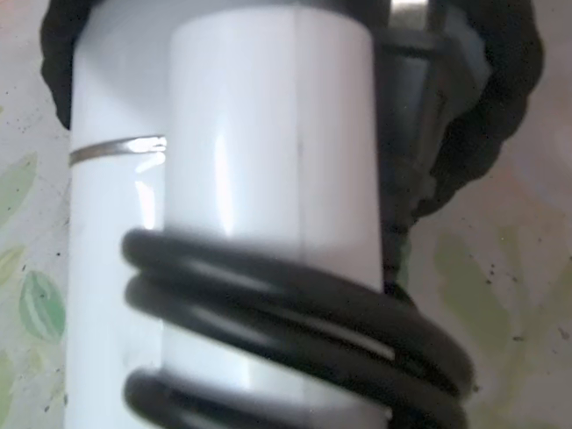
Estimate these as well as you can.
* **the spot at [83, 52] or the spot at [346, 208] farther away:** The spot at [83, 52].
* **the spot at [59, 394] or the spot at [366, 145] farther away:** The spot at [59, 394].
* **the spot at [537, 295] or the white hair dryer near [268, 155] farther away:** The spot at [537, 295].
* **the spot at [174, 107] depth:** 83 mm.
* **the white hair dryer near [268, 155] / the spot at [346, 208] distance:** 12 mm.
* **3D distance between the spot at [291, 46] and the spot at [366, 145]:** 17 mm.
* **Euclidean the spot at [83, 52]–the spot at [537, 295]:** 171 mm.
